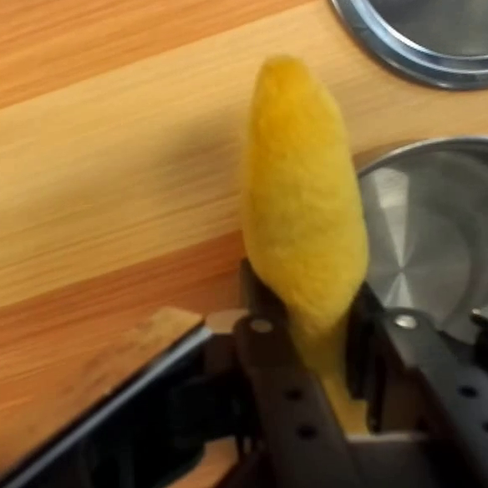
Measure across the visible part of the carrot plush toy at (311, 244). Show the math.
Real span ≈ 2.8 cm
Opposite edges: (246, 253), (367, 238)
Apparent span = sqrt((367 - 246)^2 + (253 - 238)^2) = 122 px
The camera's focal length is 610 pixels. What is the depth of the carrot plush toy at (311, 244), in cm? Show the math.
Distance from the camera = focal length * real span / apparent span = 610 * 2.8 / 122 = 14.0 cm
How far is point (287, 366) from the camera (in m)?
0.111
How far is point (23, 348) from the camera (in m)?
0.210
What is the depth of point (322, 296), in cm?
14.5
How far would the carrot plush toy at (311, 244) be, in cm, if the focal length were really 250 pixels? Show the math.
Distance from the camera = focal length * real span / apparent span = 250 * 2.8 / 122 = 5.7 cm
